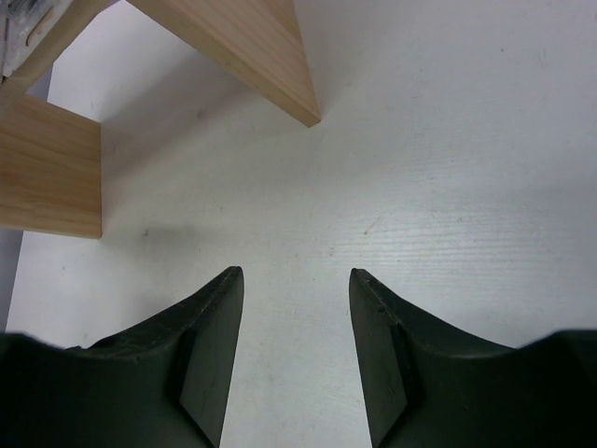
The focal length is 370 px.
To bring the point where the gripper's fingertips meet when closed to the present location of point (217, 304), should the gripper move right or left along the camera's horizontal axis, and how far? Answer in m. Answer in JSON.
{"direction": "left", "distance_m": 0.019}

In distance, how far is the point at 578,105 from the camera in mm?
240

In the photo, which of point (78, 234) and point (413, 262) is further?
point (78, 234)

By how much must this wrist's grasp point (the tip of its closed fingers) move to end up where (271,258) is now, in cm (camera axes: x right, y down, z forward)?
(-2.1, 1.6, 21.1)

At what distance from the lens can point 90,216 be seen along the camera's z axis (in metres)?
0.54

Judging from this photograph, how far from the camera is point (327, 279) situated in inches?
12.71

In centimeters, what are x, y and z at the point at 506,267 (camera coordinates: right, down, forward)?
(14.3, 3.0, 24.8)

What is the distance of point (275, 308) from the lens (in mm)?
349

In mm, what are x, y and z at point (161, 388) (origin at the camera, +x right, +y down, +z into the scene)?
(-23, 29, 63)

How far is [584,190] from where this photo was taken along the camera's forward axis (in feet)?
0.76

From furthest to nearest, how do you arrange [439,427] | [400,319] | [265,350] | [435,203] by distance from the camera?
1. [265,350]
2. [435,203]
3. [400,319]
4. [439,427]

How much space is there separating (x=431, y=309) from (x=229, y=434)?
233 millimetres

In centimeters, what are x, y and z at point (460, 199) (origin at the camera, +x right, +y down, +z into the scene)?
(12.2, -1.7, 27.2)

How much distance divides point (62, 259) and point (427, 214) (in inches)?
23.10

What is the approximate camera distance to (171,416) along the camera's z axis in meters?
0.07

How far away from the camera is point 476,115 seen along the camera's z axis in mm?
275

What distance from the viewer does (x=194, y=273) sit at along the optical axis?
41.8 centimetres

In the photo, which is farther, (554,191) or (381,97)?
(381,97)

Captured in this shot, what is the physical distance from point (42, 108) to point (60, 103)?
211 millimetres

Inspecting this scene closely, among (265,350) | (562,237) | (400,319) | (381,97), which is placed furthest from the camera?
(265,350)

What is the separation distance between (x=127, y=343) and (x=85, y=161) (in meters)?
0.58

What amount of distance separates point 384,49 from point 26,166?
0.47 meters

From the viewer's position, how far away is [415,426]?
0.07 m

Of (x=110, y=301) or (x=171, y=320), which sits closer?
(x=171, y=320)

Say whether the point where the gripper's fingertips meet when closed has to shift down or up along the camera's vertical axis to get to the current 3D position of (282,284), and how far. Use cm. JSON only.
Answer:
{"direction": "down", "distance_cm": 3.9}

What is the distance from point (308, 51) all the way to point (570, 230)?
284 millimetres

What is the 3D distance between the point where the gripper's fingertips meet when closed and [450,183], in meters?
0.18
